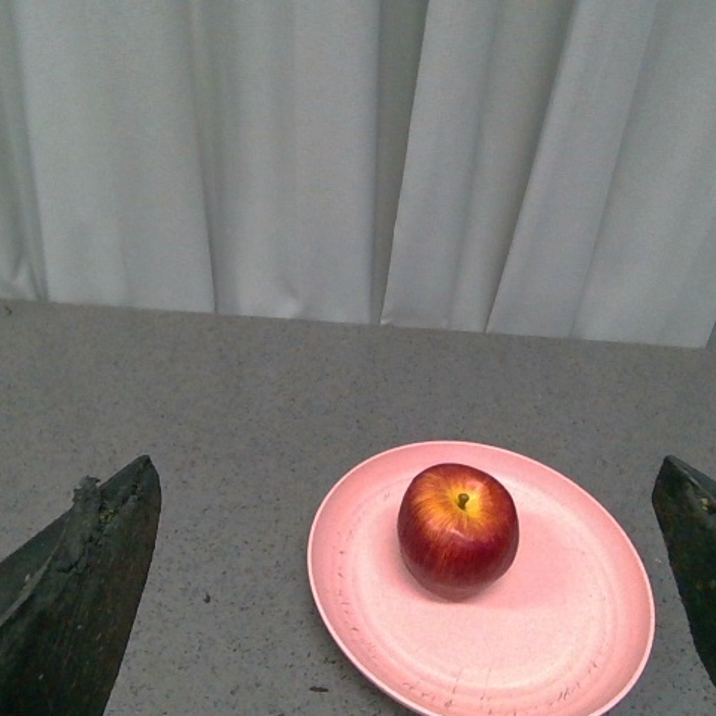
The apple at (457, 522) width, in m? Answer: Somewhere near 0.076 meters.
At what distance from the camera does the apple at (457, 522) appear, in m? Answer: It's about 0.364 meters away.
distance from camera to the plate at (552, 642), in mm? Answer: Estimated at 372 millimeters.
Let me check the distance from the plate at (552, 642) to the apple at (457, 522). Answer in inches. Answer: 3.9 inches or so.
